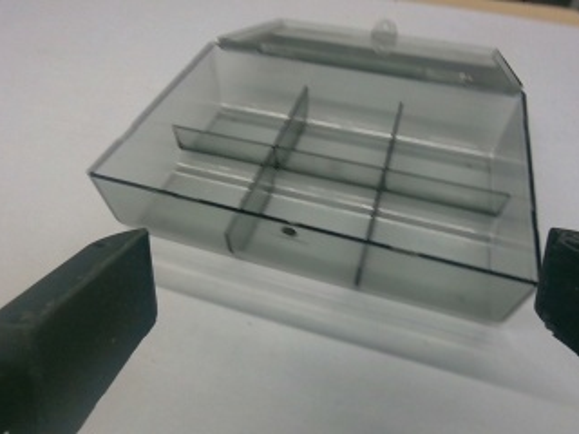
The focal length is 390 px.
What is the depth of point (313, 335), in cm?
16.9
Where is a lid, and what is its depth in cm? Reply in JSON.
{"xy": [380, 53], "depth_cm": 31.5}
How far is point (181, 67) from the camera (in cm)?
31.1
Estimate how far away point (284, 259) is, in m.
0.18
